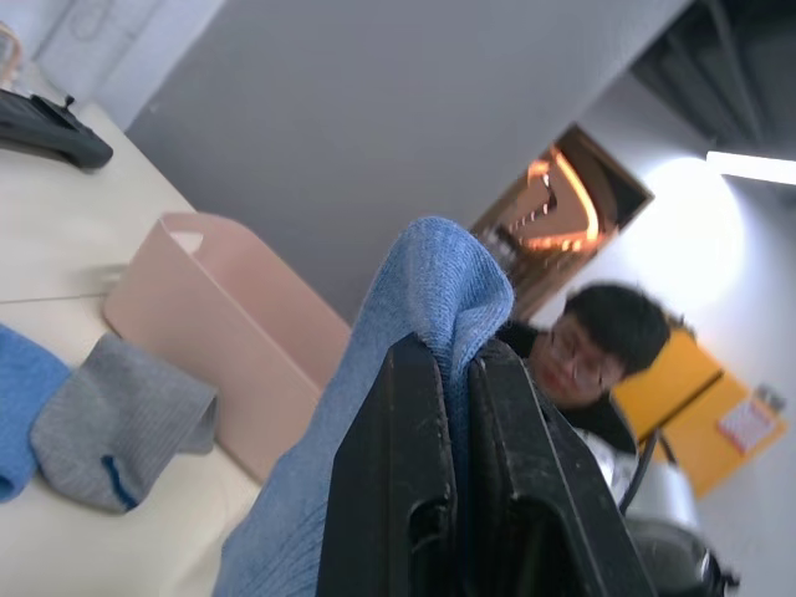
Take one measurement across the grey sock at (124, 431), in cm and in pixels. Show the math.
Real size ~ 9.2 cm
Edges: (86, 503), (162, 362)
Size in the image = sqrt((162 - 86)**2 + (503 - 362)**2) = 160 px
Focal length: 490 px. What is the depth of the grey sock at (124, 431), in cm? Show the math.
Distance from the camera = focal length * real size / size in the image = 490 * 9.2 / 160 = 28.2 cm
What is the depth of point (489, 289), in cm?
9.6
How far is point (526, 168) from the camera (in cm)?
79.9
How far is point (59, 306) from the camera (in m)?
0.369
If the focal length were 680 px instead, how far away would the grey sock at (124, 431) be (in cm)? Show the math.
Distance from the camera = focal length * real size / size in the image = 680 * 9.2 / 160 = 39.1 cm
